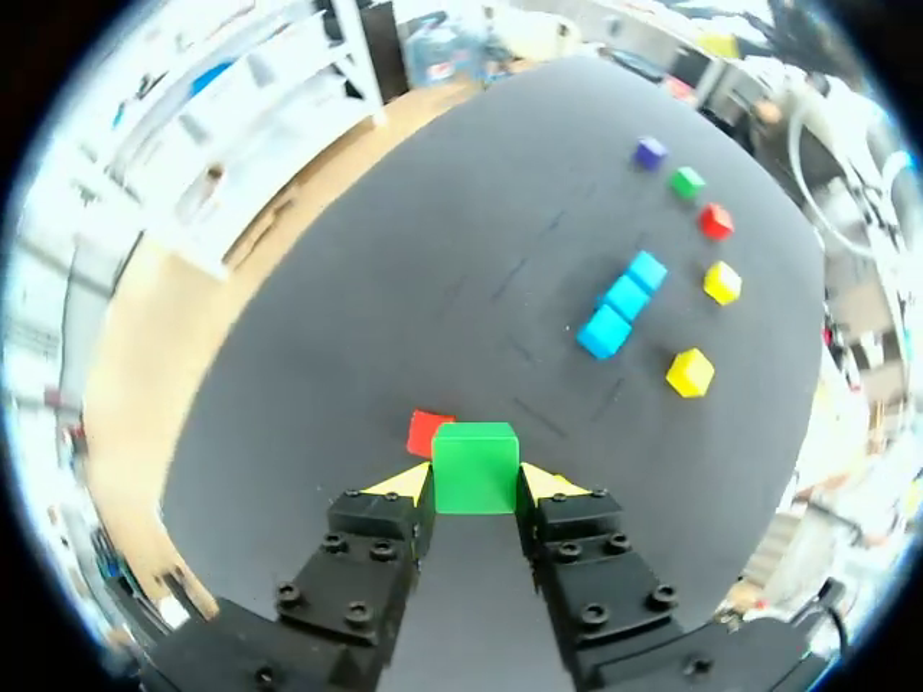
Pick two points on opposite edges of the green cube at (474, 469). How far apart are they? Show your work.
Physical size ≈ 3.1 cm
Edge pixels: (431, 469), (518, 469)
Size in the image = 518 − 431 = 87 px
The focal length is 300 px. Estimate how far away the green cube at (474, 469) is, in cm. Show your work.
Depth = focal length × physical size ÷ size in the image = 300 × 3.1 ÷ 87 = 10.7 cm
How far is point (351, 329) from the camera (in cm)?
25.9
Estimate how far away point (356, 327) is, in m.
0.259
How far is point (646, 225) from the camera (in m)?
0.276
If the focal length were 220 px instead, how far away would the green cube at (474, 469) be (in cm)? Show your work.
Depth = focal length × physical size ÷ size in the image = 220 × 3.1 ÷ 87 = 7.8 cm
